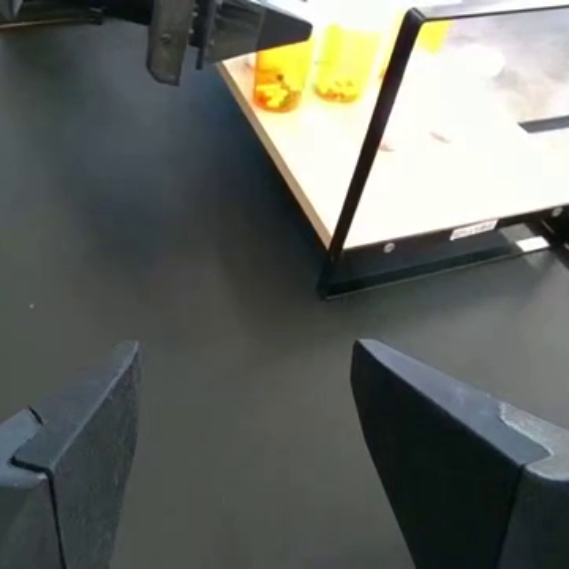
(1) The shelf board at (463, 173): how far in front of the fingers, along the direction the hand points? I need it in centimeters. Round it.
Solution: 25 centimeters
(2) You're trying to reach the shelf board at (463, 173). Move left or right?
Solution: Right
